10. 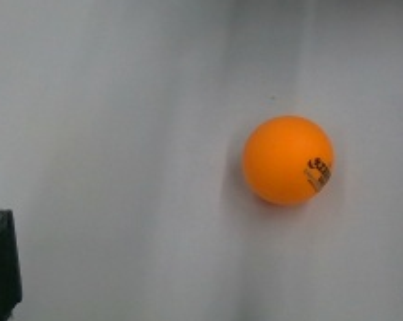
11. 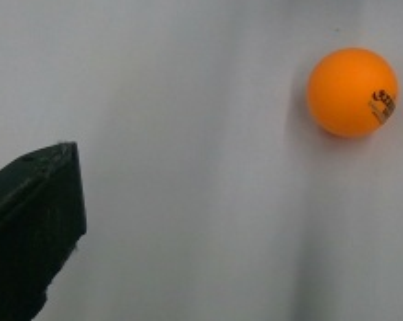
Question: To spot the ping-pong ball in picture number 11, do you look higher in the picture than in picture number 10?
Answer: Yes

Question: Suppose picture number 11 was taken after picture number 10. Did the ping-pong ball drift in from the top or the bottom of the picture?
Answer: The bottom

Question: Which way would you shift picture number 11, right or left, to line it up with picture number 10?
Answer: Left

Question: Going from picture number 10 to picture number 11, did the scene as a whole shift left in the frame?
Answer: No

